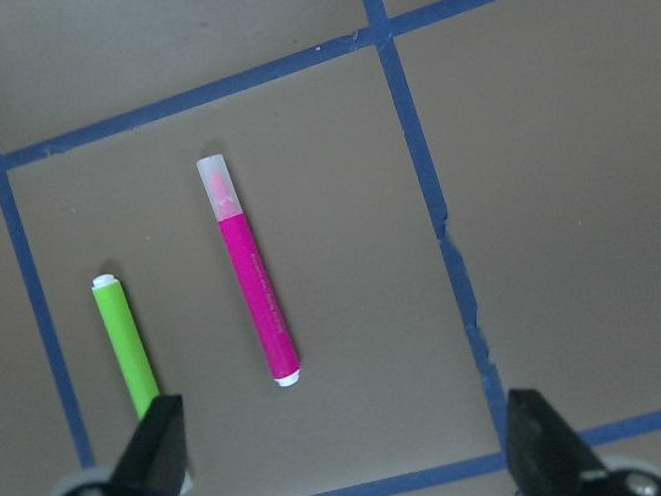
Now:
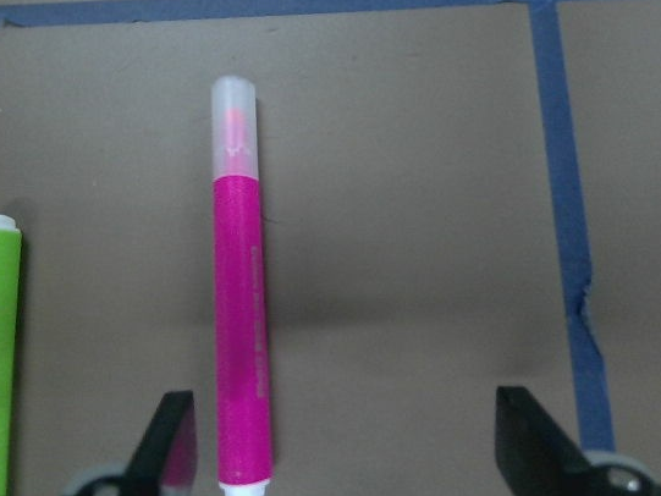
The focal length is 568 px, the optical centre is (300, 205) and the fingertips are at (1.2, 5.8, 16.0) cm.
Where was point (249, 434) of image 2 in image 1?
[282, 351]
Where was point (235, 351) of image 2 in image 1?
[261, 313]
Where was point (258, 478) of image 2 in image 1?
[293, 370]
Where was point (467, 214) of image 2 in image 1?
[369, 197]
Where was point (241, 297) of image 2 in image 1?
[255, 284]
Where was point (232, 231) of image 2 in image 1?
[239, 250]
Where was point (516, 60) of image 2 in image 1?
[376, 87]
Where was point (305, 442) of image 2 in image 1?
[313, 345]
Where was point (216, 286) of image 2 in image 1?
[240, 282]
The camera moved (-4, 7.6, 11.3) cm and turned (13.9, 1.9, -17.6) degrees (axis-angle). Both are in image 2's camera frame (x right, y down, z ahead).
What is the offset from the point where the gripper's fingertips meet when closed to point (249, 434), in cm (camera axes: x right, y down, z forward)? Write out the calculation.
Match in image 1: (282, 351)
Lens distortion: small
With the camera's turn undone = (282, 351) rotated by (-13.9, -1.9, 17.6) degrees = (190, 492)
Disparity in x = 190 − 249 = -59 px
Pixels from centre = 190 − 300 = -110 px
Depth = (focal length × move right − pixels from centre × move ahead) / disparity = (568 × (-4) − (-110) × 11.3) / (-59) = (-2272 − (-1243)) / (-59) = -1029 / (-59) = 17.4 cm
Right of the camera = (x − centre x) × depth / focal length = (249 − 300) × 17.4 / 568 = -1.6 cm
Down from the camera = (y − centre y) × depth / focal length = (434 − 205) × 17.4 / 568 = 7.0 cm
Offset = (right, down, depth) − fingertips = (-1.6, 7.0, 17.4) − (1.2, 5.8, 16.0) = (-2.8, 1.2, 1.4) cm
Between the fingers? maybe
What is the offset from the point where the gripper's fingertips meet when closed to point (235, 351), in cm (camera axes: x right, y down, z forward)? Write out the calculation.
Match in image 1: (261, 313)
Lens distortion: small
With the camera's turn undone = (261, 313) rotated by (-13.9, -1.9, 17.6) degrees = (183, 442)
Disparity in y = 442 − 351 = 91 px
Pixels from centre = 442 − 205 = 237 px
Depth = (focal length × move down − pixels from centre × move ahead) / disparity = (568 × 7.6 − 237 × 11.3) / 91 = (4316.8 − 2678.1) / 91 = 1638.7 / 91 = 18.0 cm
Right of the camera = (x − centre x) × depth / focal length = (235 − 300) × 18.0 / 568 = -2.1 cm
Down from the camera = (y − centre y) × depth / focal length = (351 − 205) × 18.0 / 568 = 4.6 cm
Offset = (right, down, depth) − fingertips = (-2.1, 4.6, 18.0) − (1.2, 5.8, 16.0) = (-3.3, -1.2, 2.0) cm
Between the fingers? no
